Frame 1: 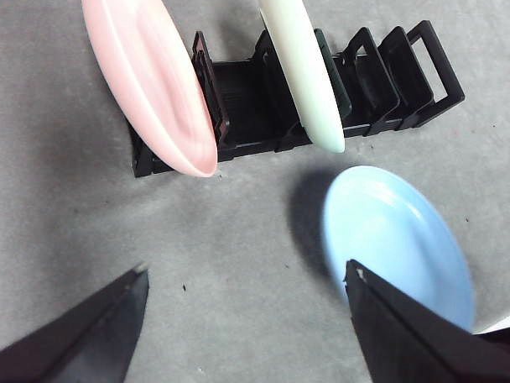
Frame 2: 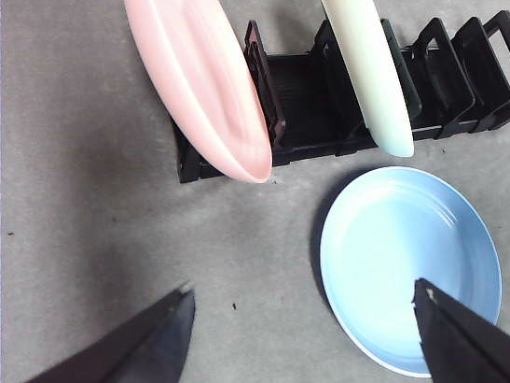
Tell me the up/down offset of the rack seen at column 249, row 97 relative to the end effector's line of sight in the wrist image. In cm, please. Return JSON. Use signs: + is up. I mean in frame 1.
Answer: {"up_cm": 0.7}
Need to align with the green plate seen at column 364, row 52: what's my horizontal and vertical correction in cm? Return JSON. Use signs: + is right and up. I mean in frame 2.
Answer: {"right_cm": 3.9, "up_cm": 5.9}
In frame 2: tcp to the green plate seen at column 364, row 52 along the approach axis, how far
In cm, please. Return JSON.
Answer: {"result_cm": 20.1}
